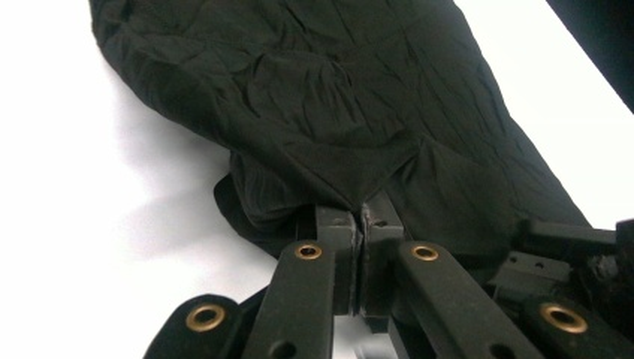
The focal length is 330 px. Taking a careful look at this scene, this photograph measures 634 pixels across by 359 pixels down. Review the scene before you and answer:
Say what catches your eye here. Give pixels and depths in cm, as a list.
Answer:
- white table [112, 186]: 17.0 cm
- black garment [322, 112]: 22.3 cm

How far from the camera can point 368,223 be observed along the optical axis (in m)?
0.08

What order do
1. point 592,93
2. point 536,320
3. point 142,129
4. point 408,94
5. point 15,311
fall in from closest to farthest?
point 536,320
point 15,311
point 142,129
point 408,94
point 592,93

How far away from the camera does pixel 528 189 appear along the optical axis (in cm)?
28.4

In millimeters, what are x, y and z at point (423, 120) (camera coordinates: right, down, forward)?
(88, -49, 269)

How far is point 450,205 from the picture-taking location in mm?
236

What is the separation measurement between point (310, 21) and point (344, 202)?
0.21 meters

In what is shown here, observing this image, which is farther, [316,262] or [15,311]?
[15,311]

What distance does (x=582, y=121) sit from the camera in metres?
0.37

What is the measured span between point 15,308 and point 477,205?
0.898 feet

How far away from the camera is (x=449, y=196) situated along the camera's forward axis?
0.24 m

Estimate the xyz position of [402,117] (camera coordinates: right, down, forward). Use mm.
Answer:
(68, -50, 258)

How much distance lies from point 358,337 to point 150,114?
0.18m

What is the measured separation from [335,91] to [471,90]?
149mm

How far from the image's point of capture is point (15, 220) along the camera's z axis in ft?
0.49

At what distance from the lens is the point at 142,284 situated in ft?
0.52

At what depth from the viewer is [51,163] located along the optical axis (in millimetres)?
164

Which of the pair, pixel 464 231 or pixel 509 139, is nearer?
pixel 464 231
